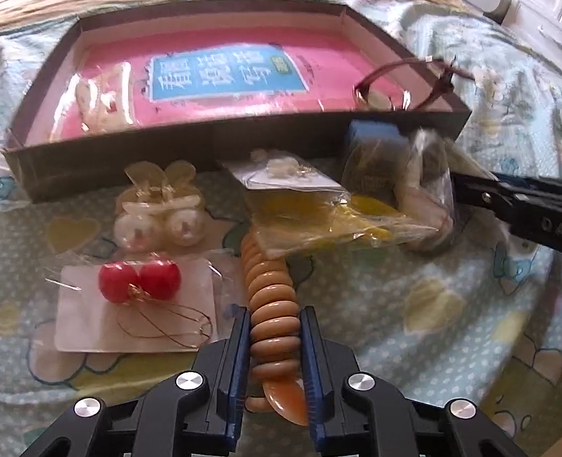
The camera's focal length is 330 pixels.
What's the distance from my viewpoint to the spot at pixel (192, 422)?
6.5 centimeters
What distance separates the spot at pixel (65, 123) from the camera?
19.6 centimeters
From where this photo was taken, how far away is the spot at pixel (131, 300)?
11.9 centimeters
Give an estimate of the distance between the spot at pixel (207, 21) and the spot at pixel (213, 195).
24.2 centimeters
I'd like the distance from the camera to the spot at pixel (213, 195).
17.3 centimeters
